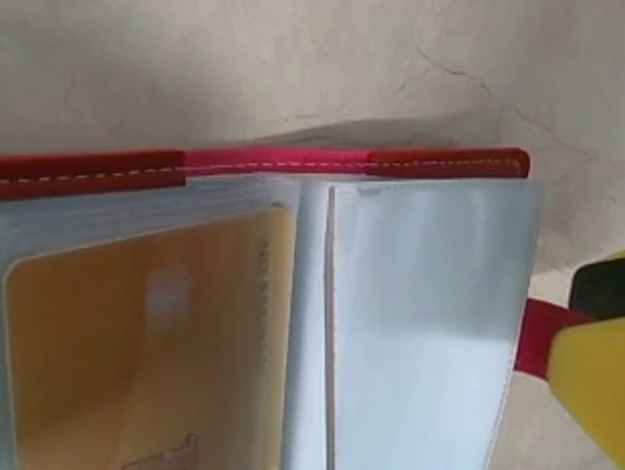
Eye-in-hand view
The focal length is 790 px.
Tell me how far into the scene the orange-yellow card @ [140, 436] sits, measured from the camera. Measure in centimeters. Format: JSON
=> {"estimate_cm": 12.5}
Checking: how far is the spot at [416, 323] from the orange-yellow card @ [140, 436], in centimeters? Format: JSON
=> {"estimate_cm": 6.5}
camera to the spot at [15, 362] distance pls
Measure in centimeters. Format: JSON
=> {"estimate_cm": 10.6}
Identify the one closer to the camera: the spot at [3, 208] or the spot at [384, 424]. Format: JSON
=> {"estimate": "spot at [3, 208]"}
whats closer to the camera the spot at [311, 11] or the spot at [563, 430]
Format: JSON
=> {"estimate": "spot at [311, 11]"}
What's the distance to the spot at [182, 47] from the camera position, in centimeters? Format: JSON
=> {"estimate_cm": 12.8}
Could you estimate how far the spot at [416, 323] is from the camera, in centimeters? Format: JSON
=> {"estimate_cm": 16.5}
